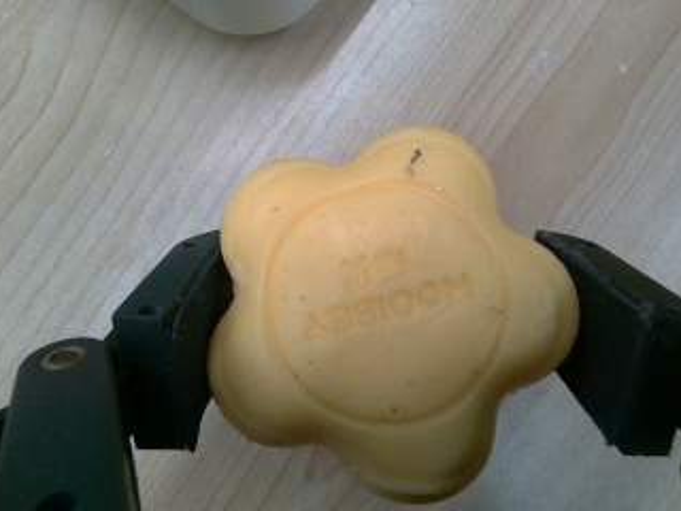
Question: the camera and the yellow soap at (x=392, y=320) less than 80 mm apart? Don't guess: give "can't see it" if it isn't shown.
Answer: yes

